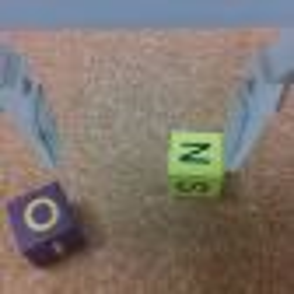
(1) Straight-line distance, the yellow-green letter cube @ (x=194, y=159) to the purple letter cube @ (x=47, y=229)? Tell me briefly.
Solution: Looks like 101 mm.
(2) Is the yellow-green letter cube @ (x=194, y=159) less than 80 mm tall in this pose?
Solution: yes
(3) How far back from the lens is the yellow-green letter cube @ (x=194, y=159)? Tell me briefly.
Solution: About 240 mm from the camera.
